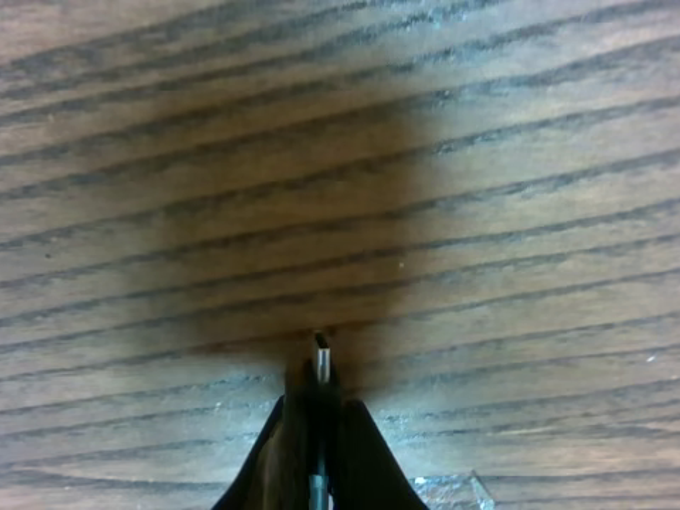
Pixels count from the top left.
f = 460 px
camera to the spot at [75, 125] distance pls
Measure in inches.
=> 3.3 in
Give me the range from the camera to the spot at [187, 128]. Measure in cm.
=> 8.4 cm
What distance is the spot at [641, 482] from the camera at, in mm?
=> 108 mm
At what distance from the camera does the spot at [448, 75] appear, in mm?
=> 82 mm
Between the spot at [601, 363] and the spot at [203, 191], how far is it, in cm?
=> 9.0 cm
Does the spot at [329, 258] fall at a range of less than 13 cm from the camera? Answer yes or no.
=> yes
